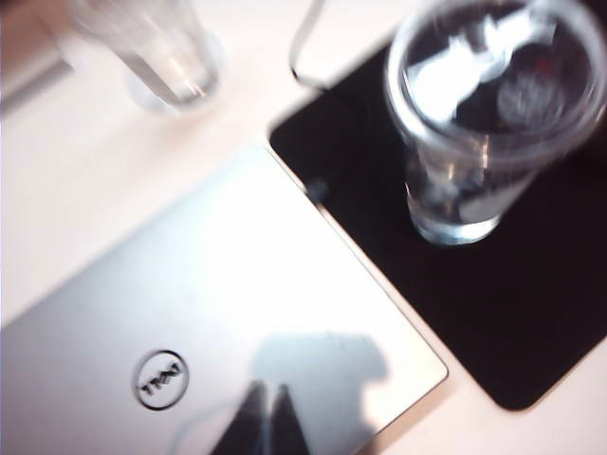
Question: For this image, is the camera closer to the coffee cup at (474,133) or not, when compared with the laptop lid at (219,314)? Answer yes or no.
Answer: Yes

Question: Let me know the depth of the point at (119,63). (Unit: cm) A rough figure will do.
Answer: That's 44 cm.

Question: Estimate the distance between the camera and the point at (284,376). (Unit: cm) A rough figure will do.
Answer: The depth is 29 cm.

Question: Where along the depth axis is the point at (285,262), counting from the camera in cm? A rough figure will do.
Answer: 32 cm.

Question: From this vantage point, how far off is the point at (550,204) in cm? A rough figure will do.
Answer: Close to 32 cm.

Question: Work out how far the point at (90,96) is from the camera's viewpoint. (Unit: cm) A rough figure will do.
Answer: Roughly 43 cm.

